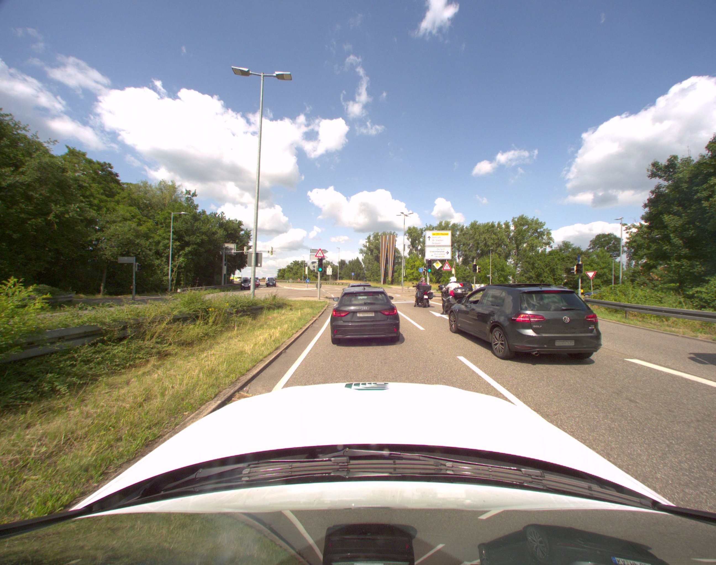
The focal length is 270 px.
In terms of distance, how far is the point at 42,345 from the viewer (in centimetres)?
346

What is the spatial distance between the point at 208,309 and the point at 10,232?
48.9 ft

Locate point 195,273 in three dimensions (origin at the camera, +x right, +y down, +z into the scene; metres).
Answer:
(-25.33, -1.15, 40.62)

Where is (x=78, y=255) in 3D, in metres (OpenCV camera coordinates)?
(-22.75, -2.00, 21.41)

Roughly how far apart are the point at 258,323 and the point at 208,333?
2445 millimetres

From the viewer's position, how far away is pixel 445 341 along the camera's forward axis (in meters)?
6.75

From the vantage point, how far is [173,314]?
5.82 m

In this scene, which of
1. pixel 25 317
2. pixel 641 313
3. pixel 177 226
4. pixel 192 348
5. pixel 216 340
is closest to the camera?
pixel 25 317

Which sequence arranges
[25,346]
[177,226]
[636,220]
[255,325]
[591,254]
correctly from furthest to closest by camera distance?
[591,254], [636,220], [177,226], [255,325], [25,346]

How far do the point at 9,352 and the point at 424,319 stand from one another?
32.7 ft

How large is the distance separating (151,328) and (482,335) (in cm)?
670

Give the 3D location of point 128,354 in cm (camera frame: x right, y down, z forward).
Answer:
(-355, 110, 406)

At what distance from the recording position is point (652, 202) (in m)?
21.3

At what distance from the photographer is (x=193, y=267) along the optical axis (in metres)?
36.1

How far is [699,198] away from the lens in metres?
15.8

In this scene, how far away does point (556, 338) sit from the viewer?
15.3 ft

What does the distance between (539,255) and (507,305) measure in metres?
86.3

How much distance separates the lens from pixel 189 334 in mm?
5376

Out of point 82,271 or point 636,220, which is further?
point 636,220

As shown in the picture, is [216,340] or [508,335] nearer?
[508,335]

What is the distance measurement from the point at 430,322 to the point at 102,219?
2834cm

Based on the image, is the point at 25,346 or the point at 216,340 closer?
the point at 25,346

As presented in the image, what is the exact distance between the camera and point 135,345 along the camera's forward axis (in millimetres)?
4405
